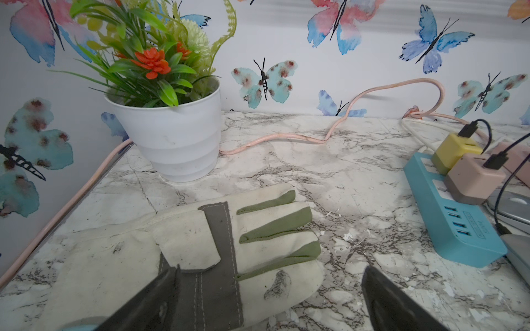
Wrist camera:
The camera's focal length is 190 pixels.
1. Would the blue power strip at column 468, row 243 remain out ahead of the end effector after it moves 30 mm forward? Format: JSON
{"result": true}
2. What's the horizontal offset of the blue power strip at column 468, row 243 from the tool tip in this view? Measure in mm. Roughly is fine. Format: JSON Count left as positive.
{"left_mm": -209}
